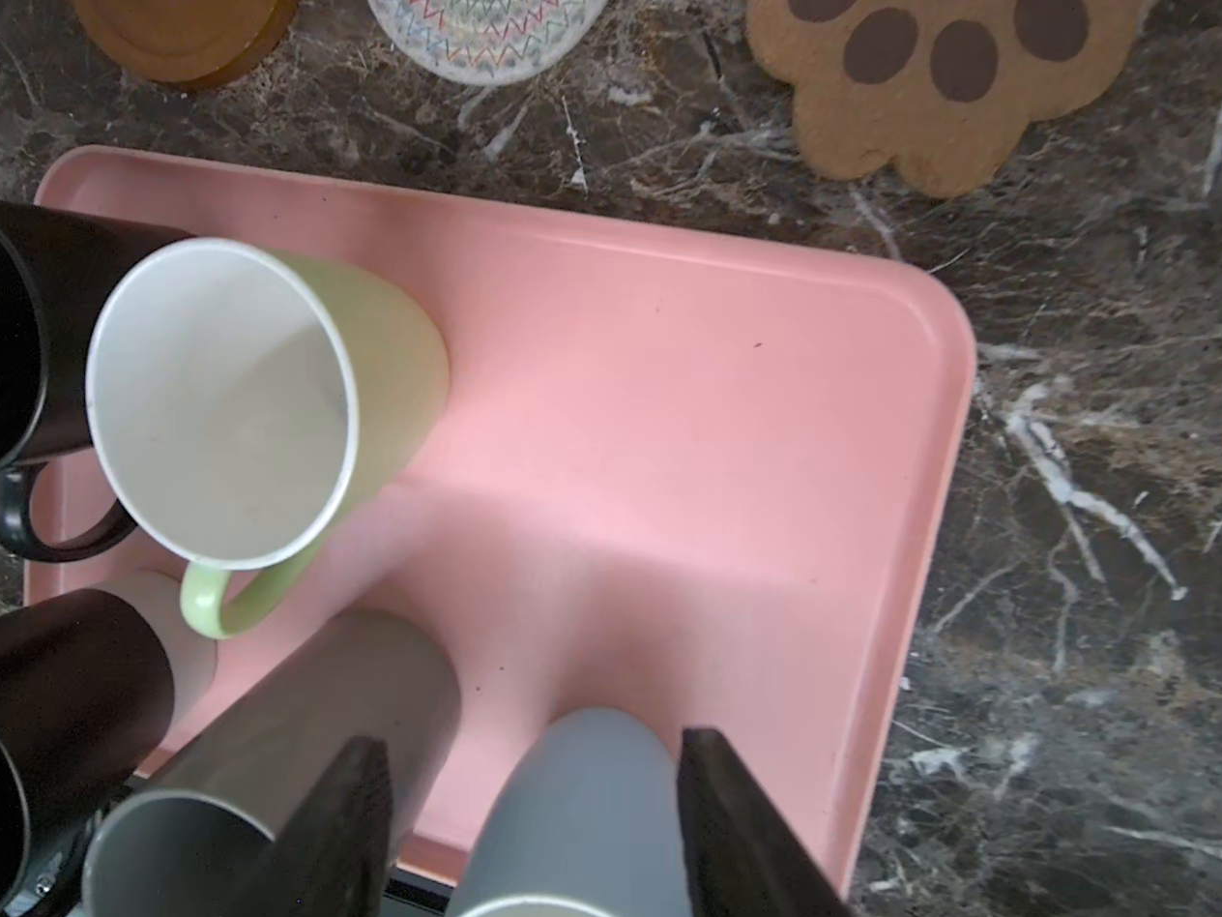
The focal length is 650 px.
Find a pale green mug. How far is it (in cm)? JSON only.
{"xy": [237, 356], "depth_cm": 21.7}
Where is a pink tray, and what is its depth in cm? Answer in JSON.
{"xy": [649, 533], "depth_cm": 25.8}
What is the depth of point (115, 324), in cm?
17.7
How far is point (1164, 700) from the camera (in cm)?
23.0
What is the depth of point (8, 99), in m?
0.297
